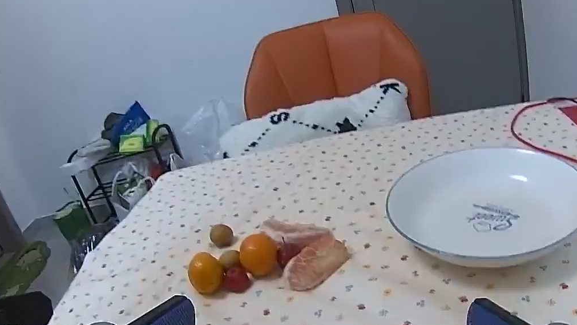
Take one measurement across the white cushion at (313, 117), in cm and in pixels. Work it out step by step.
True size: about 47.3 cm
Endpoints: (221, 136), (406, 98)
Size in the image = sqrt((406 - 221)^2 + (136 - 98)^2) = 189 px
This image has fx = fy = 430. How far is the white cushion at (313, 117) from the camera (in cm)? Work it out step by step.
Depth = focal length * true size / size in the image = 430 * 47.3 / 189 = 107.6 cm
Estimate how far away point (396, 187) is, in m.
0.450
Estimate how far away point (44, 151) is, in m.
2.294
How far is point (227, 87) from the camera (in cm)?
209.0
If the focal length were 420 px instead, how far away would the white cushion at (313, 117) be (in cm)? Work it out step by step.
Depth = focal length * true size / size in the image = 420 * 47.3 / 189 = 105.1 cm
